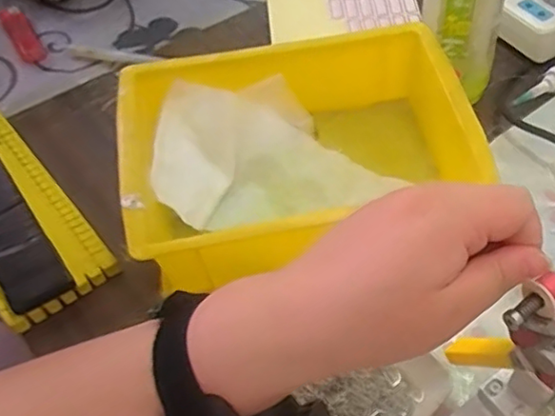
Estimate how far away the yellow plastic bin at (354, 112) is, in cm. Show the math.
Edge pixels: (118, 187), (482, 126)
Actual size ~ 27.8 cm
Size in the image = sqrt((482 - 118)**2 + (187 - 126)**2) = 369 px
Focal length ~ 620 px
Distance from the camera = focal length * actual size / size in the image = 620 * 27.8 / 369 = 46.7 cm
